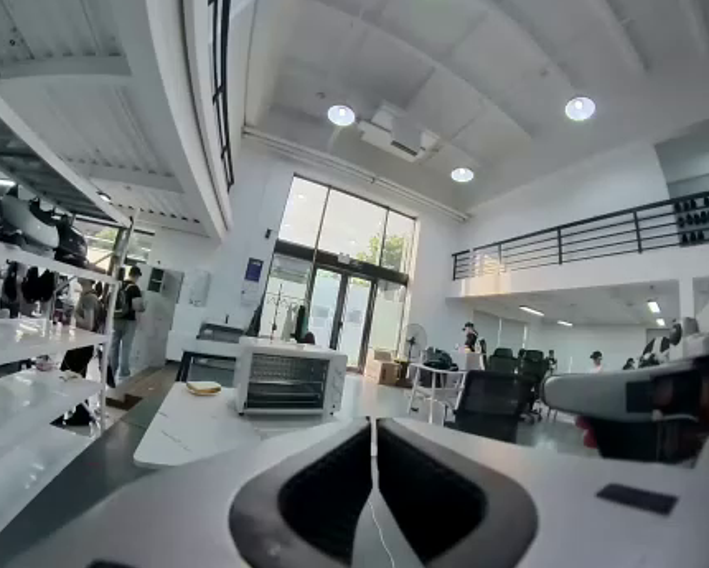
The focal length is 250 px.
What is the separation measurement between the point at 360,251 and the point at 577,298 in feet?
16.114

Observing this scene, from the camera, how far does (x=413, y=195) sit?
242.08 inches

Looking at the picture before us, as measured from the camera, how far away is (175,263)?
14.294 feet

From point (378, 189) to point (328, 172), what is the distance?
1.315 m

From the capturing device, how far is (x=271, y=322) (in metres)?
5.022

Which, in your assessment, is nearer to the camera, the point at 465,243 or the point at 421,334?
the point at 421,334

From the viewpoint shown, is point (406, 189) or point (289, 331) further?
point (406, 189)

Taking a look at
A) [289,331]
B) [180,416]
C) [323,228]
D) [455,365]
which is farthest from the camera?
[323,228]

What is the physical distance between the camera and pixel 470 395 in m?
1.501

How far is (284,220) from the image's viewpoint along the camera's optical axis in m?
5.471

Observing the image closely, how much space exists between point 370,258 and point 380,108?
11.105 ft

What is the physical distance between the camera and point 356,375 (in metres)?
5.512

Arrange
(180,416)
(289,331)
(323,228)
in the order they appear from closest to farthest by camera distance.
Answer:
(180,416), (289,331), (323,228)

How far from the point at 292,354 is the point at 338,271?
4.941m

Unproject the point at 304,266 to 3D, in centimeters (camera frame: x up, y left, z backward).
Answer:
(39.0, 112.8, -553.6)

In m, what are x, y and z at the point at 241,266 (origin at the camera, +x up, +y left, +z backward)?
(0.365, 2.305, -4.883)

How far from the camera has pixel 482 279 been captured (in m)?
5.491

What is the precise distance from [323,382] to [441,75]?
5.409 metres

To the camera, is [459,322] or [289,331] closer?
[289,331]

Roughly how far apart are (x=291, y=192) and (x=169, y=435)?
5.744 metres

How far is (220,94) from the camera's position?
8.434ft

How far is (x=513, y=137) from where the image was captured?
4541 mm

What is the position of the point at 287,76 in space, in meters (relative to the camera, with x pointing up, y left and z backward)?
(4.203, 1.393, -4.202)
